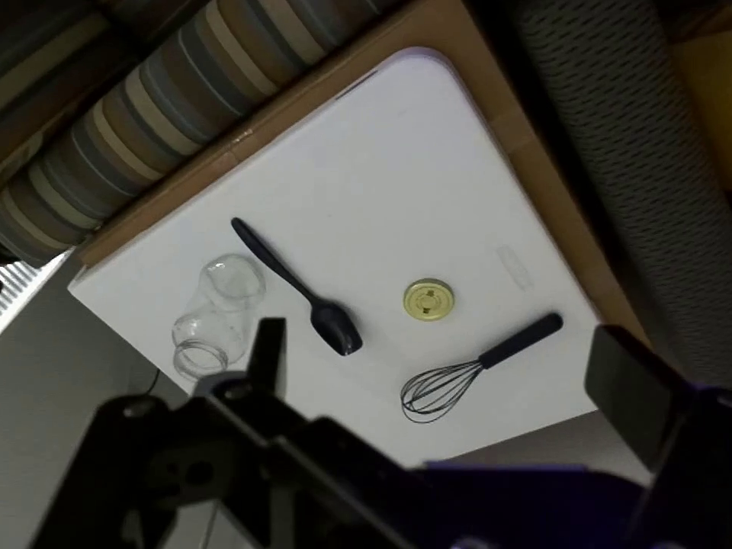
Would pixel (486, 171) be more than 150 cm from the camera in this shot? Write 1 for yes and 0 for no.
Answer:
0
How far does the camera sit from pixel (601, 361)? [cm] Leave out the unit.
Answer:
15.6
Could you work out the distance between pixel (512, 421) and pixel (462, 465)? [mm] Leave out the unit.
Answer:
148
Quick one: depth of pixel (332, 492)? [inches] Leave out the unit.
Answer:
3.2
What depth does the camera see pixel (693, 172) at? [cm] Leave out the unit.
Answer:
69.8
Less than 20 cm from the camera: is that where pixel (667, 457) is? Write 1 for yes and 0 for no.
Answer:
1
